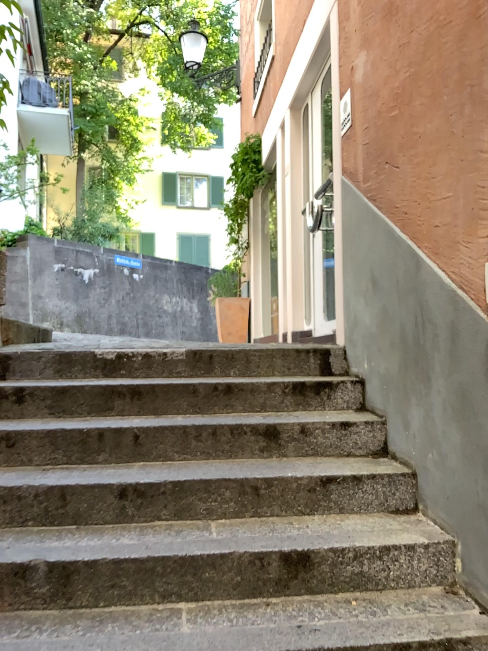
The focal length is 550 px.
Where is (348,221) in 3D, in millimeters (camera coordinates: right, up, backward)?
(579, 574, -3068)

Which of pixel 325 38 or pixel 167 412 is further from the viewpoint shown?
pixel 325 38

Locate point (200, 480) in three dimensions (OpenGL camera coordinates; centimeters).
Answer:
(-17, -62, -215)

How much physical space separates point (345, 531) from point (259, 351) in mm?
1321

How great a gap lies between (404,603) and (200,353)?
5.47 ft

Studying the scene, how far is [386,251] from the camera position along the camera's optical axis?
8.15 ft

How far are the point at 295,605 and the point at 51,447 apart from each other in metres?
1.23

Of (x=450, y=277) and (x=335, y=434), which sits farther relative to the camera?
(x=335, y=434)

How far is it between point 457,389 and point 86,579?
136 cm

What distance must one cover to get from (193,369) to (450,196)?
1.58m

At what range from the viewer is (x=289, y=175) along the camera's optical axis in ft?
15.4

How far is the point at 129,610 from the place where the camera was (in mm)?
1687

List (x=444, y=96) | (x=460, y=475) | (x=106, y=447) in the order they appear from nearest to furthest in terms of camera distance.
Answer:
(x=460, y=475), (x=444, y=96), (x=106, y=447)

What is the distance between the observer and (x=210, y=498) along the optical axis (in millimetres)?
2121

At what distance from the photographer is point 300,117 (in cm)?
433

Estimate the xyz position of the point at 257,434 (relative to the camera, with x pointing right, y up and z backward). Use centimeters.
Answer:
(5, -50, -247)

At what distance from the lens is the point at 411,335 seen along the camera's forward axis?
2.21 m

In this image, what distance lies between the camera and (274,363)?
2998mm

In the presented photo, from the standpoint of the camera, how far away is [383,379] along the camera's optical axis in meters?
2.53

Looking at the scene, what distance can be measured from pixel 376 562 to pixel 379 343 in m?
1.05

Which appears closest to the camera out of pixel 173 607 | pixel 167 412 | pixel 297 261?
pixel 173 607

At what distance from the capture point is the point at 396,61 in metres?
2.37

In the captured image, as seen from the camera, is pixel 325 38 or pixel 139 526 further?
pixel 325 38
